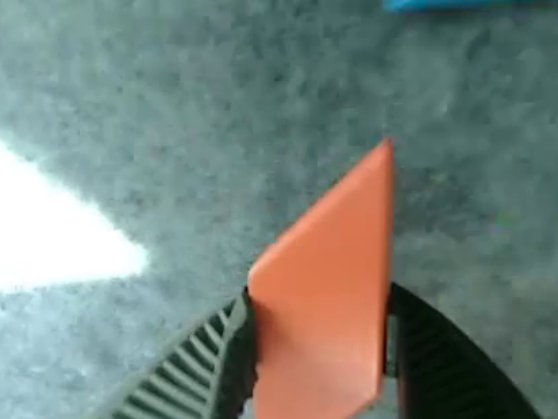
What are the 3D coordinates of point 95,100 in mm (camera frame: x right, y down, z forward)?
(-34, -20, 120)

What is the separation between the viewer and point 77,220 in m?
0.134

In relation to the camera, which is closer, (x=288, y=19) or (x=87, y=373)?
(x=288, y=19)

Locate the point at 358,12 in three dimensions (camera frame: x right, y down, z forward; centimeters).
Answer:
(1.5, -3.6, 11.3)

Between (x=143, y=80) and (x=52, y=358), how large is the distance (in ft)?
0.252

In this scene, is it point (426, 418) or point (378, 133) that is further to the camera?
point (378, 133)

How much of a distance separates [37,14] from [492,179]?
0.307ft

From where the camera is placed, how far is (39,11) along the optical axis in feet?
0.370

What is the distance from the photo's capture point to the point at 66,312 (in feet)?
0.482

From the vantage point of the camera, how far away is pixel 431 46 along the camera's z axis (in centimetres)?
11.6

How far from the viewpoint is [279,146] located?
12.4cm

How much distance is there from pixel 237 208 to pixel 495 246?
0.059 metres

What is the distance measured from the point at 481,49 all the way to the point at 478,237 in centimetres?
4.2

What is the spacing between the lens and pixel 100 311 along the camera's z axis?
146 millimetres

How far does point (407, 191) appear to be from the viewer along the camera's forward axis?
12.9 centimetres

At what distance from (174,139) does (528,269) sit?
8.5cm

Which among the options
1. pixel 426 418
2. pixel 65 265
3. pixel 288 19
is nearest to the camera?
pixel 426 418

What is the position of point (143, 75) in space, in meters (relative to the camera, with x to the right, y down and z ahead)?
(-0.025, -0.025, 0.117)

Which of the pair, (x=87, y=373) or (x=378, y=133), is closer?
(x=378, y=133)

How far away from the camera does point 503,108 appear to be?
122mm

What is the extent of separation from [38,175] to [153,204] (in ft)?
0.076

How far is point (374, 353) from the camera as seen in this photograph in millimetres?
116

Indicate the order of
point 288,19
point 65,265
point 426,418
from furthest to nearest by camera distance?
point 65,265, point 288,19, point 426,418
